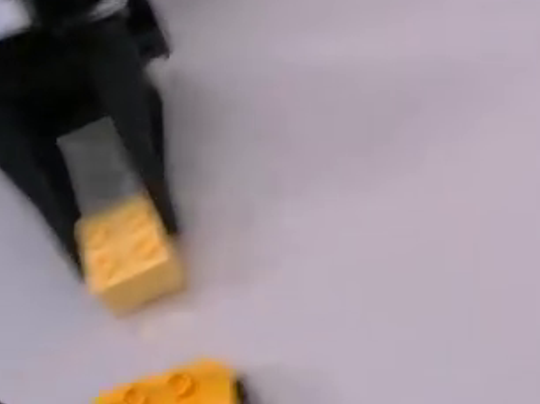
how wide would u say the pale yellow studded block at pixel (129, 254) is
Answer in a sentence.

The pale yellow studded block at pixel (129, 254) measures 35 millimetres across.

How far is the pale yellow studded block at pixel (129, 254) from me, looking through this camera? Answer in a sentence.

Looking through the camera, the pale yellow studded block at pixel (129, 254) is about 272 millimetres away.

